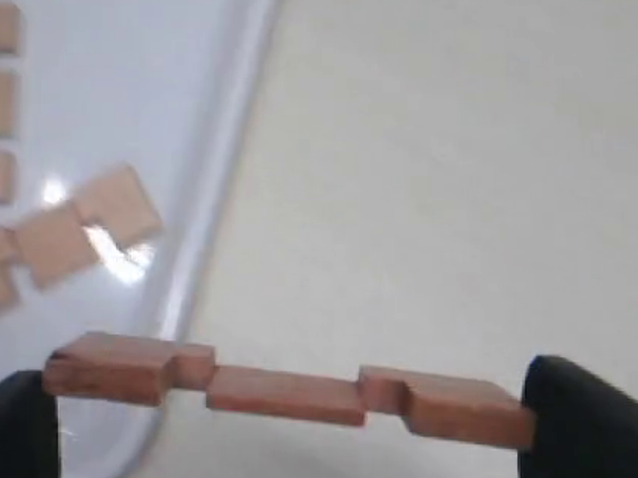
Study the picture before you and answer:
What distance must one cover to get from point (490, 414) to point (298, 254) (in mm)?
154

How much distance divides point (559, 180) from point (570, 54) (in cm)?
4.8

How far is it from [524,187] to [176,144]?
0.124 m

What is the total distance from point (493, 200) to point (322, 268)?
64 millimetres

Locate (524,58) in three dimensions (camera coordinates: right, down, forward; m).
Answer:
(0.073, -0.065, 0.280)

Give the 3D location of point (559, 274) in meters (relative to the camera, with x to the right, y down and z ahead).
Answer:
(0.081, 0.012, 0.263)

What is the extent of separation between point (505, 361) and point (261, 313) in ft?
0.272

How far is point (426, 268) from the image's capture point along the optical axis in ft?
0.863

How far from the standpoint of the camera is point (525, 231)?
0.266 metres

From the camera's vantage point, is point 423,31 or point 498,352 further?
point 423,31

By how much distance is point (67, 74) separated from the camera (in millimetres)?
279

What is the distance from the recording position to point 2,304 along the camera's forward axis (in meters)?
0.260

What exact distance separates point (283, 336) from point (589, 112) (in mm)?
134

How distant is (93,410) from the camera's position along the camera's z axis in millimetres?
250

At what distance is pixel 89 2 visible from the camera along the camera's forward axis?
0.934ft

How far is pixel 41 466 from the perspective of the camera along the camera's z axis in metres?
0.110

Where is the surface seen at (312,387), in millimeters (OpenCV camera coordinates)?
(-1, 25, 129)

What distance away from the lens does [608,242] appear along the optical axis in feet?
0.870

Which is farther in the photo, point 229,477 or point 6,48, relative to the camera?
point 6,48

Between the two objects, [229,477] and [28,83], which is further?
[28,83]

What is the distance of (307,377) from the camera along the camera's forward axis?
0.440 ft
